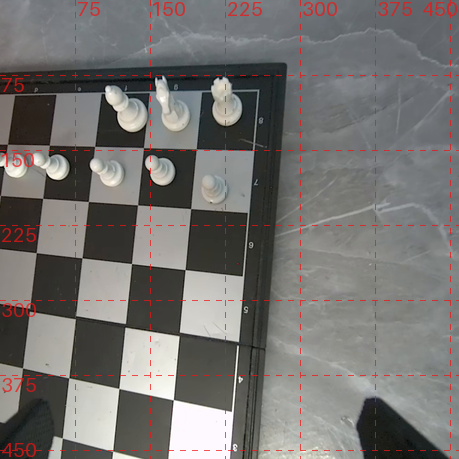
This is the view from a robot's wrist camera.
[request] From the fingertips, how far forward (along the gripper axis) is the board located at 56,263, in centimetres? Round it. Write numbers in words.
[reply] Twelve centimetres.
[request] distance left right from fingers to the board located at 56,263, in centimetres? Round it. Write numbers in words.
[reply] Left: ten centimetres.
